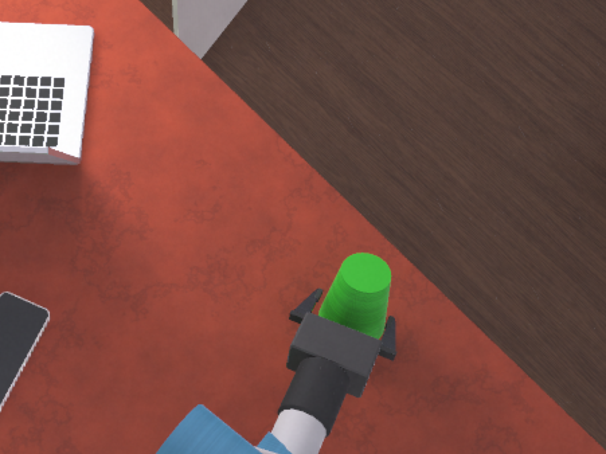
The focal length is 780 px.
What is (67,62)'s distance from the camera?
1098 mm

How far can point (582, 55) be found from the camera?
2237 millimetres

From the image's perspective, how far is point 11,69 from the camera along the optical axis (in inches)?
42.67

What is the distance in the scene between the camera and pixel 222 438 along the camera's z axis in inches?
21.78

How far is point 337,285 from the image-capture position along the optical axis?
907mm

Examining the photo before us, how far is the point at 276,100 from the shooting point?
2.076 metres
